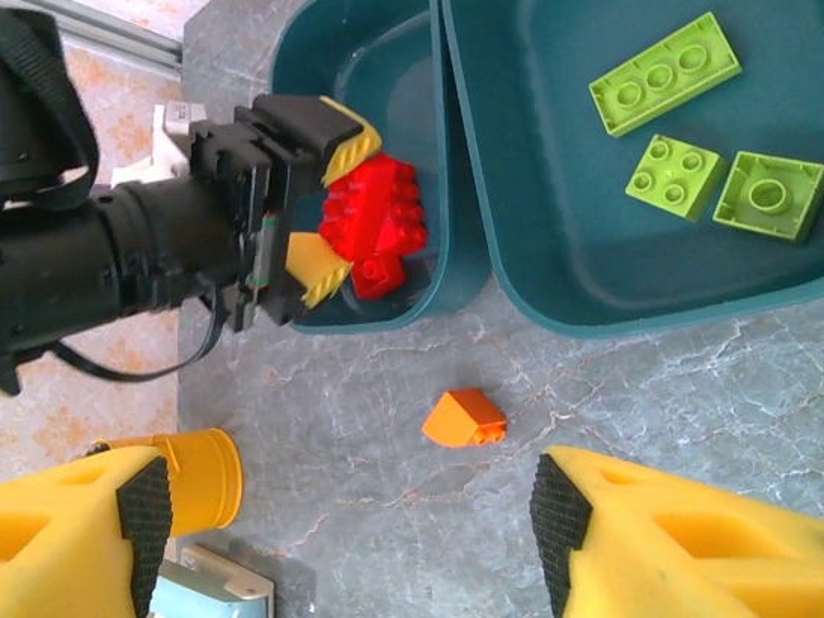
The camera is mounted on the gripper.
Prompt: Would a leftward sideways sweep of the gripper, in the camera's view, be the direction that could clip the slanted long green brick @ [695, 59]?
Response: no

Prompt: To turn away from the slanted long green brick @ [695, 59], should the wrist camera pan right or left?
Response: left

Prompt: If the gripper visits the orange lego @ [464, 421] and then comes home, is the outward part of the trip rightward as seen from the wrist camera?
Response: yes

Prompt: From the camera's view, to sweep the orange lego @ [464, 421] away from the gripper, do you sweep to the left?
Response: no

